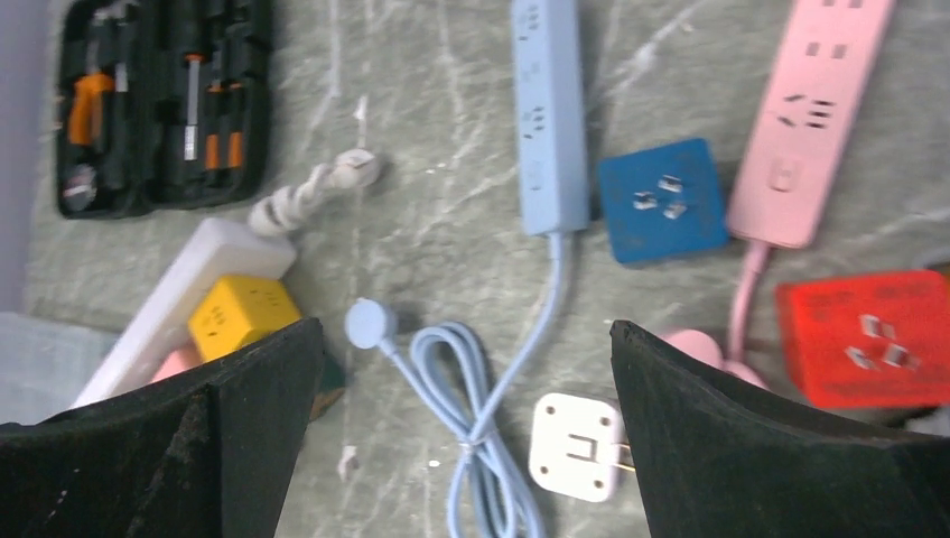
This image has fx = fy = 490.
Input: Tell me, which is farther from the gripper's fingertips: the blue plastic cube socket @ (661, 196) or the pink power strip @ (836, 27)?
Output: pink power strip
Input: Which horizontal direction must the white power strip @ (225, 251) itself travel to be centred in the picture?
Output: right
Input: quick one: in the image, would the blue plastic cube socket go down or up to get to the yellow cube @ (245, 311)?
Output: down
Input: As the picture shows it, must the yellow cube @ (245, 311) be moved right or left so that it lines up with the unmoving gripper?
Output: right
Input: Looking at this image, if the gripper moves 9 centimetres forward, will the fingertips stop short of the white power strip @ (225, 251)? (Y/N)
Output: Y
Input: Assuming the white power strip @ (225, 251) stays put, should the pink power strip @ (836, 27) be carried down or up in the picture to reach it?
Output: down
